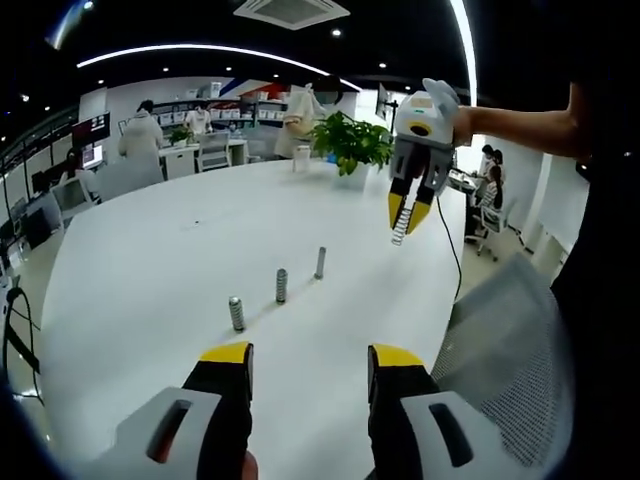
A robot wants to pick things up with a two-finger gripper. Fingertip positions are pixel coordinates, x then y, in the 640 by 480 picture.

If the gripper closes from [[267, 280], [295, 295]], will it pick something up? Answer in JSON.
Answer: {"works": true}

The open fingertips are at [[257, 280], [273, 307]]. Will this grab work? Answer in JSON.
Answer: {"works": false, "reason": "misses"}

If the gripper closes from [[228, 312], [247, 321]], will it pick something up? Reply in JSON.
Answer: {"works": true}

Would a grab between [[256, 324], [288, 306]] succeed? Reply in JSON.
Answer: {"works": false, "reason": "misses"}

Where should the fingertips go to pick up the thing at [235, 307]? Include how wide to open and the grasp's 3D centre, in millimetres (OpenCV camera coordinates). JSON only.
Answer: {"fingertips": [[223, 309], [253, 323]], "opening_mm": 46, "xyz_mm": [-96, 83, 242]}

